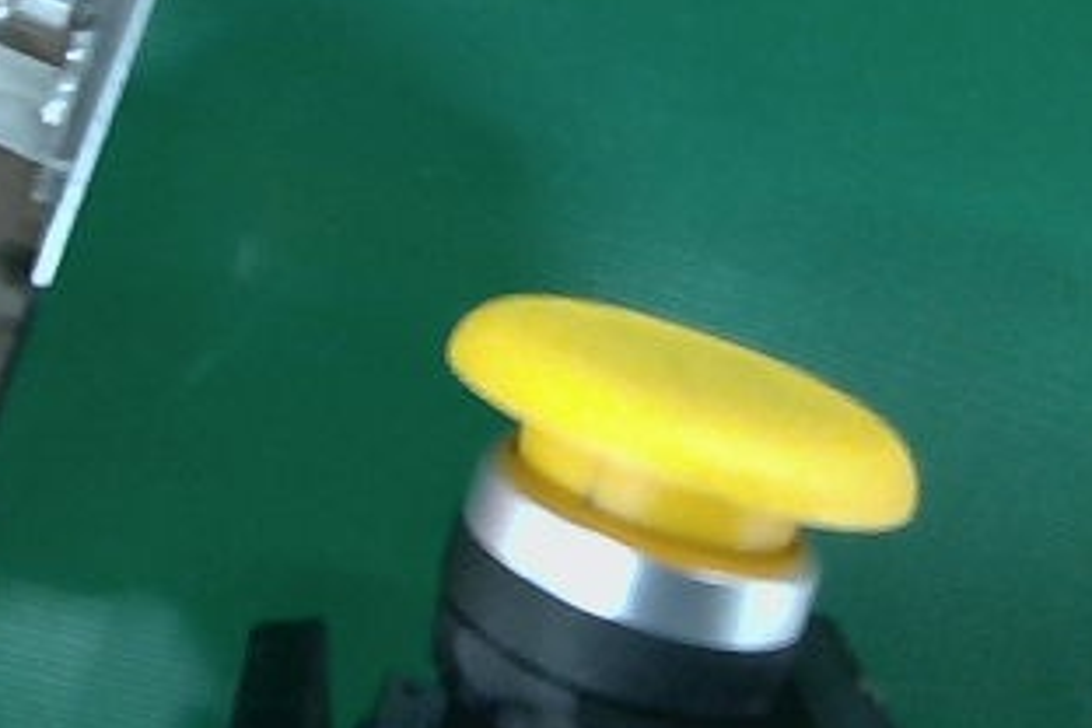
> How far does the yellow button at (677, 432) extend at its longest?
Approximately 4.0cm.
